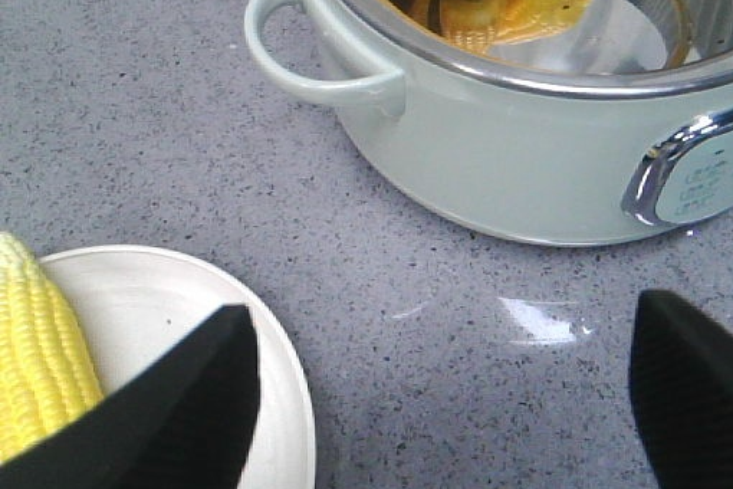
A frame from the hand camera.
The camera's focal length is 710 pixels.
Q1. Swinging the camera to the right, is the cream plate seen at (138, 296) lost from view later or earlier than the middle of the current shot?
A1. earlier

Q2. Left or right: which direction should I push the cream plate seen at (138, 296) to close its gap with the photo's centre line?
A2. right

